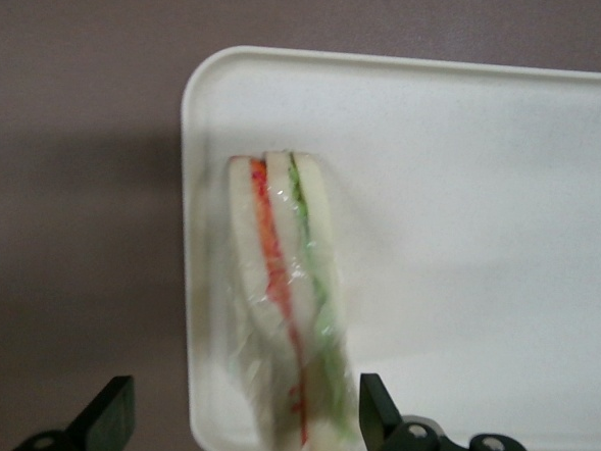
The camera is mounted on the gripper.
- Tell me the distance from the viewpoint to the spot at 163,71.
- Approximately 21.6 cm.
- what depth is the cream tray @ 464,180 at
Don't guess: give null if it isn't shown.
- Roughly 23.7 cm from the viewpoint.
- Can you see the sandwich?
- Yes
